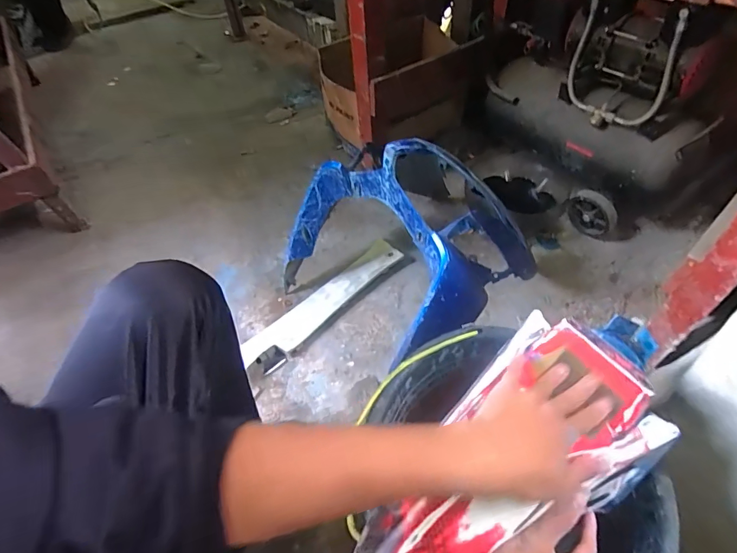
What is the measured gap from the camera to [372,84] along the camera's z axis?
2.924 ft

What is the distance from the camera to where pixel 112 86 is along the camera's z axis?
157.6 cm

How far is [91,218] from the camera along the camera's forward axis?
3.927 ft

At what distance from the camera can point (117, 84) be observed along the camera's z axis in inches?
61.97

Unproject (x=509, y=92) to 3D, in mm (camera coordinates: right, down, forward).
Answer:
(346, -450, 964)

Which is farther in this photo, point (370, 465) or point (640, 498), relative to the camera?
point (640, 498)

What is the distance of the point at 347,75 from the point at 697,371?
96.2cm

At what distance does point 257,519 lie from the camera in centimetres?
31.3

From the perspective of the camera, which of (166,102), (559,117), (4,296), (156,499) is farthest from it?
(166,102)

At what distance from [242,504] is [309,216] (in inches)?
23.98

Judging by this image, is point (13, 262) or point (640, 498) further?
point (13, 262)

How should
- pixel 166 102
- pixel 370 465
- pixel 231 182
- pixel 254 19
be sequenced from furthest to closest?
1. pixel 254 19
2. pixel 166 102
3. pixel 231 182
4. pixel 370 465

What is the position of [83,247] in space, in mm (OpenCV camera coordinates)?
(-726, -81, 1132)

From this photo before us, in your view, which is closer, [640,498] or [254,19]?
[640,498]

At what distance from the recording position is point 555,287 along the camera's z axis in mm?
910

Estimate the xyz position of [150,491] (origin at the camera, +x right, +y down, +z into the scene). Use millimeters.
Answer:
(-131, 129, 280)

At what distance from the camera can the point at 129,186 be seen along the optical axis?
1280 mm

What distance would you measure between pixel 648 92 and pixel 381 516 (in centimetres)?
89.2

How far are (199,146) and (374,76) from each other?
2.407 feet

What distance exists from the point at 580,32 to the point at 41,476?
1.01m

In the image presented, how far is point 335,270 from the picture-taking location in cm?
100.4

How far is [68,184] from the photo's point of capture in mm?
1245

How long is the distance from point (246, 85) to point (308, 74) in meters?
0.34
